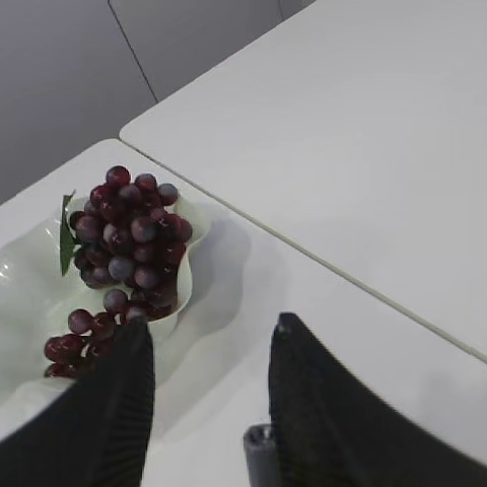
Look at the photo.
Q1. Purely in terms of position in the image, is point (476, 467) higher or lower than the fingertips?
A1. lower

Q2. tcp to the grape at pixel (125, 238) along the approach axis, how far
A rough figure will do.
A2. 22 cm

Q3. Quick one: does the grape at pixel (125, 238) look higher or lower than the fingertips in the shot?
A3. higher

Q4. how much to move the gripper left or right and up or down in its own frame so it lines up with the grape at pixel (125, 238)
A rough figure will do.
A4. 6 cm to the left, 8 cm down

